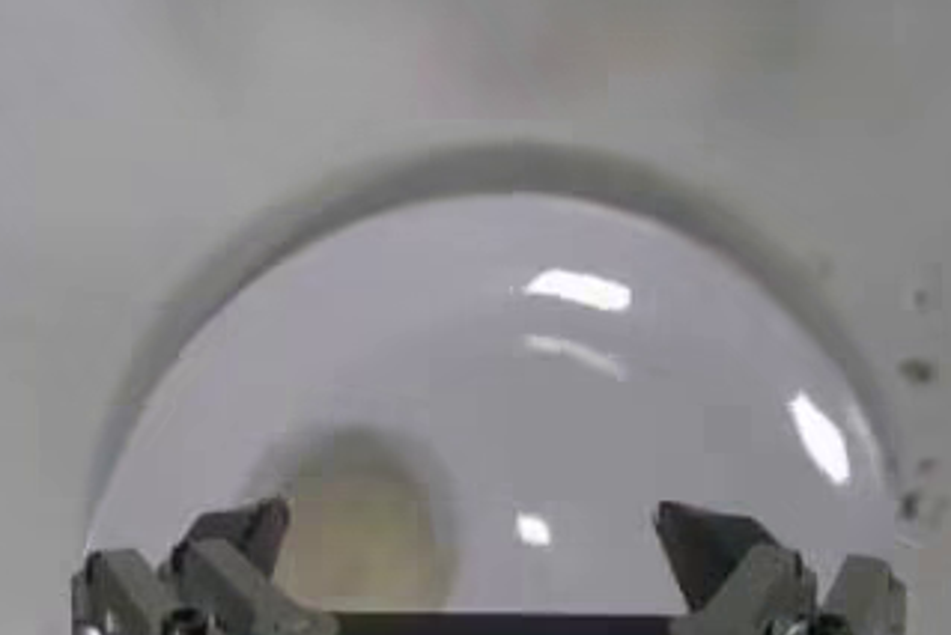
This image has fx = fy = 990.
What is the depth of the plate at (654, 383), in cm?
37.4
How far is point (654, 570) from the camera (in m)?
0.393
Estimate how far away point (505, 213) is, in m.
0.371
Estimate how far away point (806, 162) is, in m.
0.408
